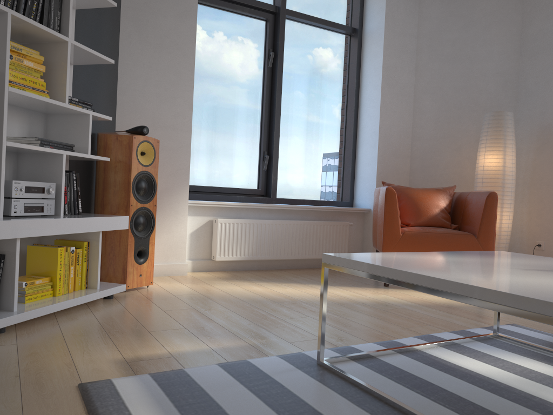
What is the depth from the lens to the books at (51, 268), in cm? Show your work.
Edges: (54, 245), (54, 296)
Real size across the line of sight: about 27.5 cm
Size in pixels = 296 - 245 = 51 px
Focal length: about 480 px
Distance = focal length * real size / size in pixels = 480 * 27.5 / 51 = 258.8 cm
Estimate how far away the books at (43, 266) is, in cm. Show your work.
Edges: (54, 246), (54, 296)
Real size across the line of sight: about 26.9 cm
Size in pixels = 296 - 246 = 50 px
Distance = focal length * real size / size in pixels = 480 * 26.9 / 50 = 258.2 cm
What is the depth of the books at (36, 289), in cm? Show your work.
Edges: (18, 293), (51, 286)
Real size across the line of sight: about 17.4 cm
Size in pixels = sqrt((51 - 18)^2 + (293 - 286)^2) = 34 px
Distance = focal length * real size / size in pixels = 480 * 17.4 / 34 = 245.6 cm
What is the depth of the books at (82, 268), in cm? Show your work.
Edges: (74, 240), (74, 290)
Real size across the line of sight: about 29.0 cm
Size in pixels = 290 - 240 = 50 px
Distance = focal length * real size / size in pixels = 480 * 29.0 / 50 = 278.4 cm
